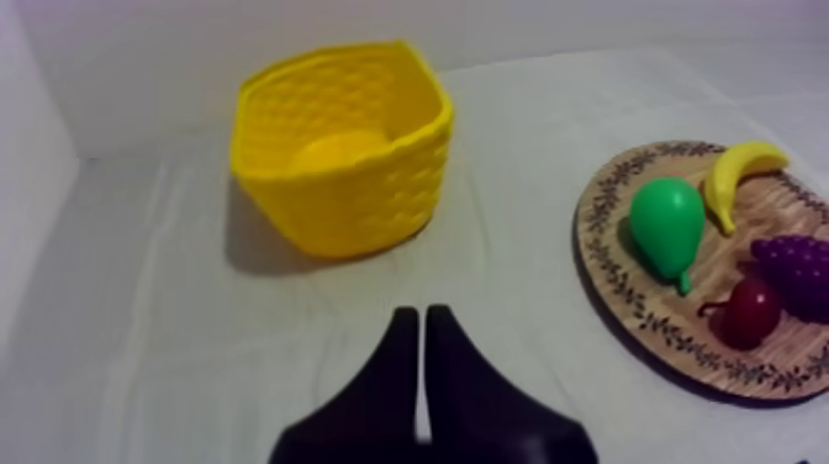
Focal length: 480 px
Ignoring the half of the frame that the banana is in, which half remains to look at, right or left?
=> left
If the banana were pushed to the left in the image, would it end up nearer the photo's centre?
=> yes
